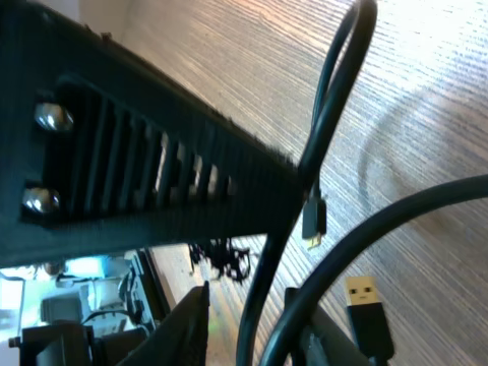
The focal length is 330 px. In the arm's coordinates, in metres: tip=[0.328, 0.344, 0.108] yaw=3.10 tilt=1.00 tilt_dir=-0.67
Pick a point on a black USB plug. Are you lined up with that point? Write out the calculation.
Black USB plug: at (370, 328)
Going straight down, the gripper lands at: (432, 264)
Offset right in the image ≈ 0.001 m
Offset up in the image ≈ -0.019 m
Image right, in the arm's axes = (cos(yaw), sin(yaw)) = (cos(3.10), sin(3.10)) = (-0.999, 0.042)
Image up, in the arm's axes = (-sin(yaw), cos(yaw)) = (-0.042, -0.999)
Move = offset right · image right + offset up · image up = 0.001 · (-0.999, 0.042) + (-0.019) · (-0.042, -0.999) = (0.000, 0.019) m
New position = tip + move = (0.328, 0.344) + (0.000, 0.019) = (0.328, 0.363) m
Distance to move = √(0.000² + 0.019²) = 0.019 m
Lined up (within 0.02 m)? 0.019 < 0.02, so yes
